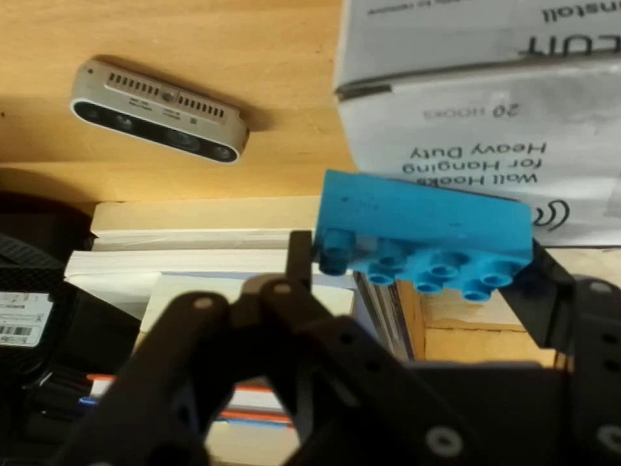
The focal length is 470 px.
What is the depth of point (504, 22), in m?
0.111
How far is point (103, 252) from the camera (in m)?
0.346
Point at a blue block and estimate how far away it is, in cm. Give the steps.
Position in the image: (442, 238)
Opposite edges: (318, 220), (532, 257)
Size in pixels = √((532 - 318)² + (257 - 220)²) = 217 px
True size ≈ 6.6 cm
Depth = focal length · true size / size in pixels = 470 · 6.6 / 217 = 14.3 cm
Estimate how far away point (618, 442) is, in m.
0.067
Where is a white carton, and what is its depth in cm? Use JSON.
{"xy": [554, 104], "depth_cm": 11.2}
